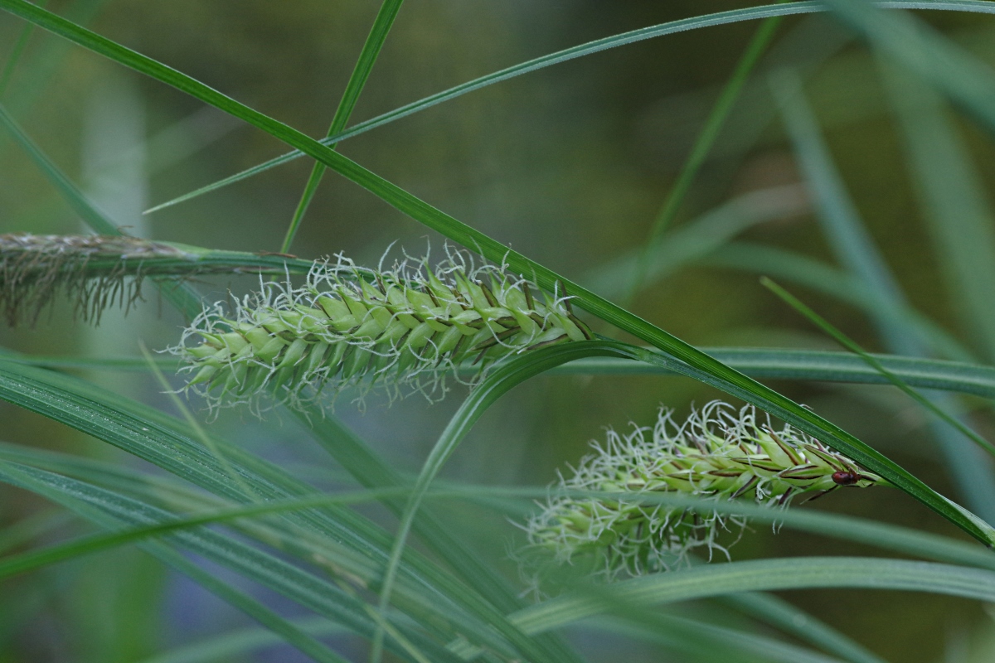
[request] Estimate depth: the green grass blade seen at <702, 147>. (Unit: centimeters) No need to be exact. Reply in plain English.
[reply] 11 cm from the camera.
